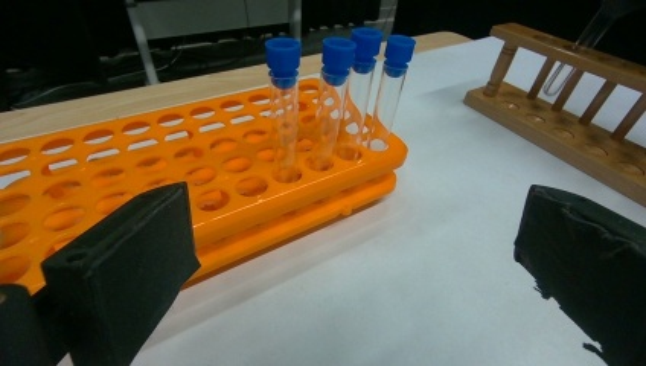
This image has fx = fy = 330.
Say the depth of pixel (148, 273).
Approximately 7.0 cm.
Say the depth of pixel (457, 234).
Approximately 23.5 cm.
Say the depth of pixel (142, 95).
Approximately 38.7 cm.
Say the depth of pixel (534, 200).
Approximately 7.7 cm.
Say the depth of pixel (380, 226).
Approximately 23.5 cm.
Say the depth of pixel (459, 122).
Approximately 34.9 cm.
Measure the straight-line distance from pixel (457, 234) to pixel (380, 226).
My estimate is 5.5 cm.
Distance from camera to pixel (392, 337): does it exceed 14 cm?
Yes
